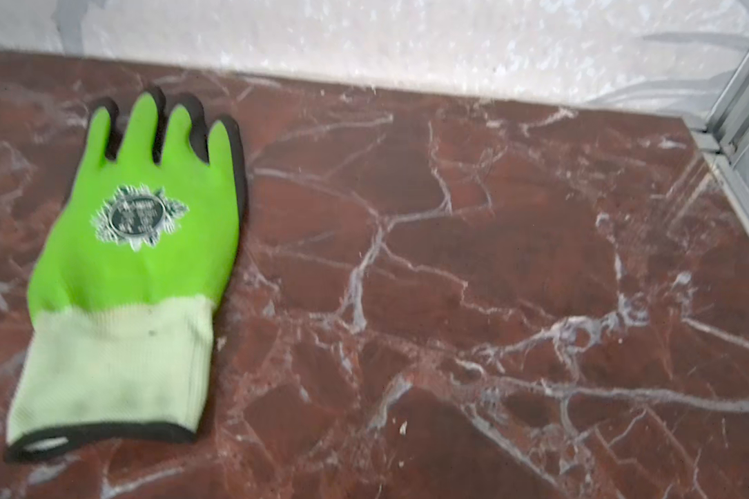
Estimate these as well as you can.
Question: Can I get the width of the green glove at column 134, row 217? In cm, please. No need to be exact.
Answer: 9 centimeters

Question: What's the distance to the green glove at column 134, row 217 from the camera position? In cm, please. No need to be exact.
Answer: 26 centimeters

